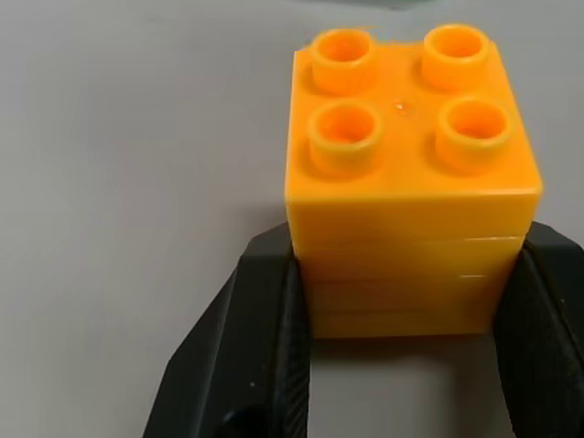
[request] At which pixel can you see the orange-yellow cube, and how far away, in centimetres?
[reply] (x=409, y=179), 7 centimetres
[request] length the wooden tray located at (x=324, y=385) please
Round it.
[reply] There isn't a wooden tray in this view.
